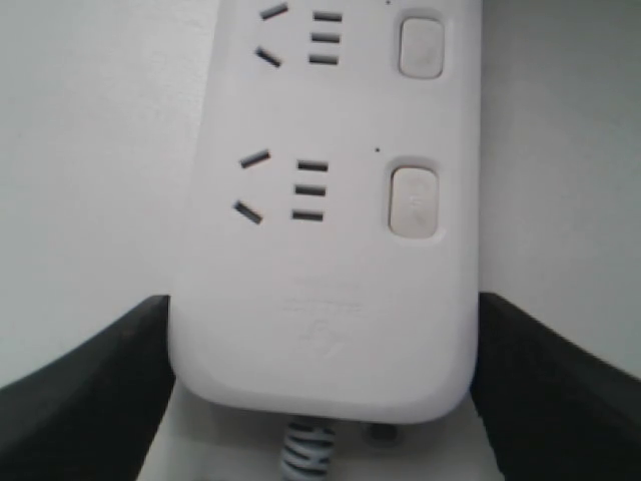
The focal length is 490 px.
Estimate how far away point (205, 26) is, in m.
0.163
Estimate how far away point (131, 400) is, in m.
0.081
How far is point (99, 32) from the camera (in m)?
0.162
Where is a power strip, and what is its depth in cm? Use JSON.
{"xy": [326, 293], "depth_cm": 10.9}
